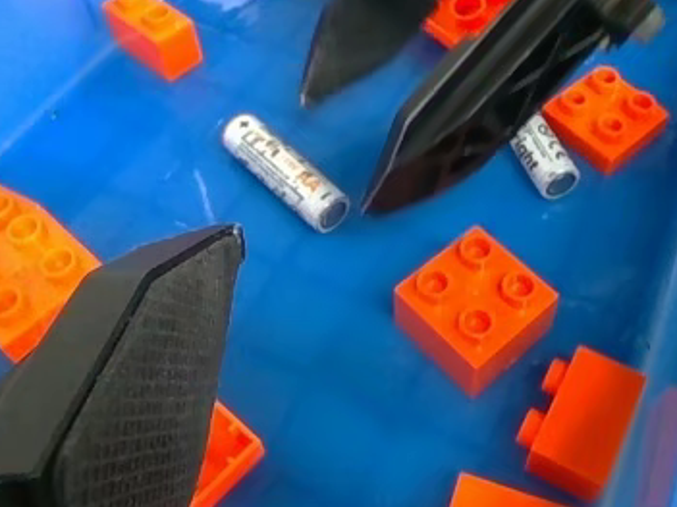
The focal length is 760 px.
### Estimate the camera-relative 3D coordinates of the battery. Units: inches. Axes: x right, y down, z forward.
-2.2, -0.6, 9.2

